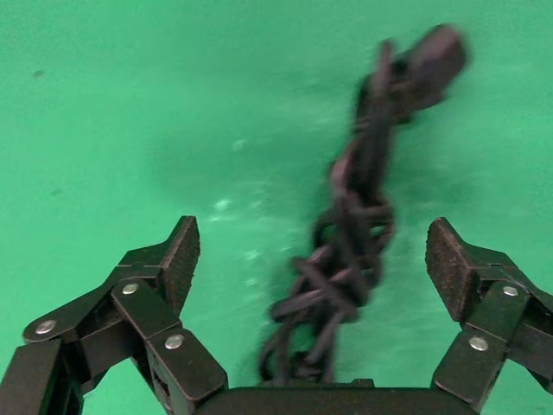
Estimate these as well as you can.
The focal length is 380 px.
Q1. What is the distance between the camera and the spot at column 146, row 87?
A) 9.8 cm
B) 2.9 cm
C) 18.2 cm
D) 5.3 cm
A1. C) 18.2 cm

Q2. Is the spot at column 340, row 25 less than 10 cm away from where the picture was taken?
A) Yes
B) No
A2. B) No

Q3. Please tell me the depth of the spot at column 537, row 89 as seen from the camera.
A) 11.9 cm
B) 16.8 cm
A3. B) 16.8 cm

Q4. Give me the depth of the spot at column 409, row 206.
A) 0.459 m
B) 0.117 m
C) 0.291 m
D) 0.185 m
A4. D) 0.185 m

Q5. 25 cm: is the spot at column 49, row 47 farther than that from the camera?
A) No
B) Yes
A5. A) No

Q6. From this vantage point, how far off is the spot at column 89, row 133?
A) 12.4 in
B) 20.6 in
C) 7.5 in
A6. C) 7.5 in

